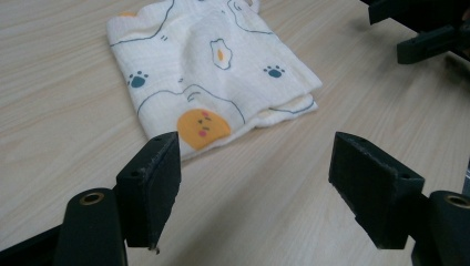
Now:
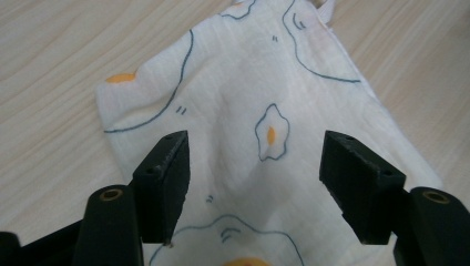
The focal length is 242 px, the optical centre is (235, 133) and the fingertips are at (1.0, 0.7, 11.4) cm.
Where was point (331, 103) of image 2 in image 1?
[257, 43]
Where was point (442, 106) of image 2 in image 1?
[326, 61]
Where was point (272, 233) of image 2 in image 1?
[222, 99]
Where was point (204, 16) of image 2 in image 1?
out of view
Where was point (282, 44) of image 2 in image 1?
[227, 15]
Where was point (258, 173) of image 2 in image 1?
[214, 74]
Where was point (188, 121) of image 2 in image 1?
[168, 44]
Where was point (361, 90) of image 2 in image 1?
[273, 37]
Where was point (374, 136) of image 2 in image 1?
[281, 58]
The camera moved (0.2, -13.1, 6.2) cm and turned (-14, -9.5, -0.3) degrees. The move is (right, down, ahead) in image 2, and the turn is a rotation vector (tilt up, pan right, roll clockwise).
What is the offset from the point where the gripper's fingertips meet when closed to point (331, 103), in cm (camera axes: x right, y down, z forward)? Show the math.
Same point in image 1: (257, 43)
Lens distortion: small
With the camera's turn undone = (257, 43) rotated by (14, 9.5, 0.3) degrees = (305, -37)
Shift in y = -37 − 103 = -140 px
Pixels from centre = -37 − 133 = -170 px
Depth = (focal length × move down − pixels from centre × move ahead) / shift = (242 × (-13.1) − (-170) × 6.2) / (-140) = (-3170.2 − (-1054)) / (-140) = -2116.2 / (-140) = 15.1 cm
Right of the camera = (x − centre x) × depth / focal length = (331 − 235) × 15.1 / 242 = 6.0 cm
Down from the camera = (y − centre y) × depth / focal length = (103 − 133) × 15.1 / 242 = -1.9 cm
Offset = (right, down, depth) − fingertips = (6.0, -1.9, 15.1) − (1.0, 0.7, 11.4) = (5.0, -2.6, 3.7) cm
If I closed now, would that point be between the fingertips? no
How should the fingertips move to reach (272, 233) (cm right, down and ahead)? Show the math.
Same point in image 1: (222, 99)
Lens distortion: small
With the camera's turn undone = (222, 99) rotated by (14, 9.5, 0.3) degrees = (263, 35)
Shift in y = 35 − 233 = -198 px
Pixels from centre = 35 − 133 = -98 px
Depth = (focal length × move down − pixels from centre × move ahead) / shift = (242 × (-13.1) − (-98) × 6.2) / (-198) = (-3170.2 − (-607.6)) / (-198) = -2562.6 / (-198) = 12.9 cm
Right of the camera = (x − centre x) × depth / focal length = (272 − 235) × 12.9 / 242 = 2.0 cm
Down from the camera = (y − centre y) × depth / focal length = (233 − 133) × 12.9 / 242 = 5.3 cm
Offset = (right, down, depth) − fingertips = (2.0, 5.3, 12.9) − (1.0, 0.7, 11.4) = (1.0, 4.6, 1.5) cm
If I closed now, would that point be between the fingertips? no
